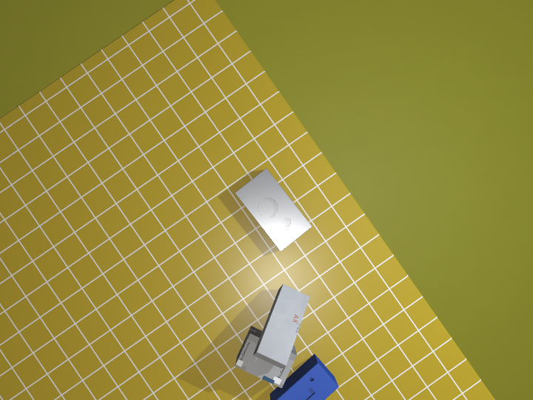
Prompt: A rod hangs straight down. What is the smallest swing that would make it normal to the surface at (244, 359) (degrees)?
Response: 0°

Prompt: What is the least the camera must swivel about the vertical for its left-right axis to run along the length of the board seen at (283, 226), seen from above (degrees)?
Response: 52°

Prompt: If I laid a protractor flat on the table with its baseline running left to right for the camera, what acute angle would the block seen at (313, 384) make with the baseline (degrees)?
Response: 41°

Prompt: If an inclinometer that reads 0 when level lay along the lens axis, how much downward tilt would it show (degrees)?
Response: 88°

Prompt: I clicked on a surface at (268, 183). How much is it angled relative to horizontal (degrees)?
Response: 0°

